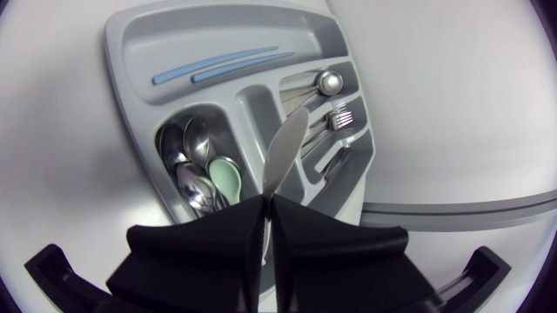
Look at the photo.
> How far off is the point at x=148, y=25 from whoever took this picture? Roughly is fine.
0.11 meters
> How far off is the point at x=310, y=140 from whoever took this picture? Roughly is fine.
0.28 meters
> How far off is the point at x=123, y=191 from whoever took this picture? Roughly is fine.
0.12 meters
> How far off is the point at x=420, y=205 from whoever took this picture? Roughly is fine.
0.38 meters
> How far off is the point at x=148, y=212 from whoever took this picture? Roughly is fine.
0.13 meters
